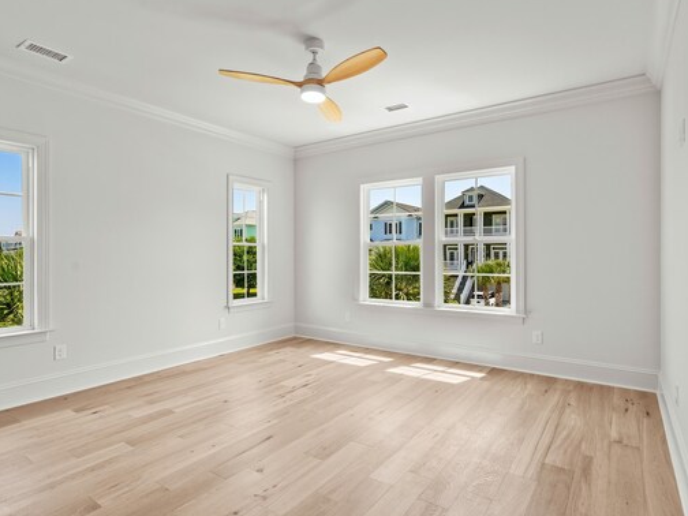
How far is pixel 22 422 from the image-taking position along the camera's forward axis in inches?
125

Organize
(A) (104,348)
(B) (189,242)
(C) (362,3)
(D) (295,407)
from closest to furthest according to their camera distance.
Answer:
1. (C) (362,3)
2. (D) (295,407)
3. (A) (104,348)
4. (B) (189,242)

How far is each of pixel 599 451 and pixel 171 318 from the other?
4051 mm

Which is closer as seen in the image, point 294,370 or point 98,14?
point 98,14

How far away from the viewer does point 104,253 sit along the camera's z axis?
4.07 m

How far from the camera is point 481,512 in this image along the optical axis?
80.7 inches

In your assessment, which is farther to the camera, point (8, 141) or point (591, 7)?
point (8, 141)

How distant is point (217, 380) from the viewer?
415cm

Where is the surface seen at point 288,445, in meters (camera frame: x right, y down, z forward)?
(-0.36, 1.21, 2.76)

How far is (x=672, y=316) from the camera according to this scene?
287 centimetres

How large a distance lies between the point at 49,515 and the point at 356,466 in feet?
5.06

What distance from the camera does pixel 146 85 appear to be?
152 inches

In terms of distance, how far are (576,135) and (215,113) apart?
373 centimetres

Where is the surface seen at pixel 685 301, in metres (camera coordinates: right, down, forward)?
(1.81, 0.23, 2.24)

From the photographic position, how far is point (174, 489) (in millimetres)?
2262

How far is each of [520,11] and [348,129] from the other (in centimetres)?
278

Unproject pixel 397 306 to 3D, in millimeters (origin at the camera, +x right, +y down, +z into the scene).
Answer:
(670, 602, 5285)

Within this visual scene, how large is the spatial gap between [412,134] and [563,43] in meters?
2.15

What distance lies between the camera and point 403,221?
5.37 metres

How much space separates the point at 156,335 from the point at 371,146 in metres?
3.40

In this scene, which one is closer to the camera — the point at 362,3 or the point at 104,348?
the point at 362,3

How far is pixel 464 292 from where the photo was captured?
16.0ft

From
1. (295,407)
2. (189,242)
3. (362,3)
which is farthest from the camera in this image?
(189,242)
